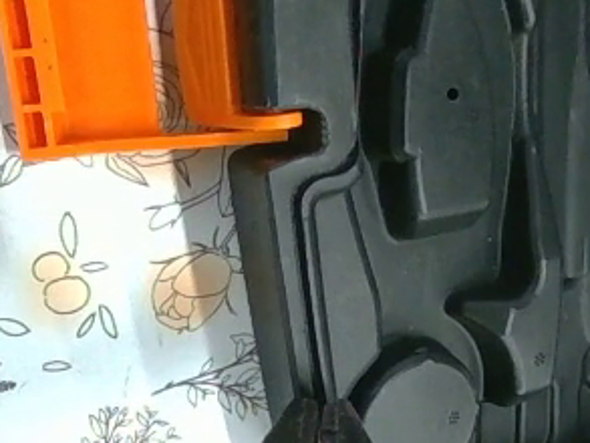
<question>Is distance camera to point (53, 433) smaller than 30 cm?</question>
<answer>Yes</answer>
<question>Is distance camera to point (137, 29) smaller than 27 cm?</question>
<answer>Yes</answer>
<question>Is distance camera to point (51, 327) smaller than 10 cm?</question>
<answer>No</answer>
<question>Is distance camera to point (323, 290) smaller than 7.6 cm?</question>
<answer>No</answer>
